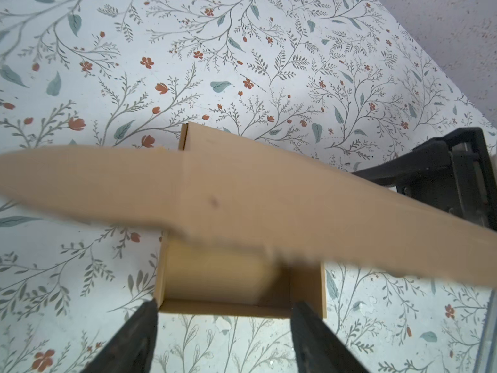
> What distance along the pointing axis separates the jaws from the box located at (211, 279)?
Something like 4 inches.
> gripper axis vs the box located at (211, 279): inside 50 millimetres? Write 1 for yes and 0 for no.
0
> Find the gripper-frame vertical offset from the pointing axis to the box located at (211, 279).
The gripper should go 3 inches down.
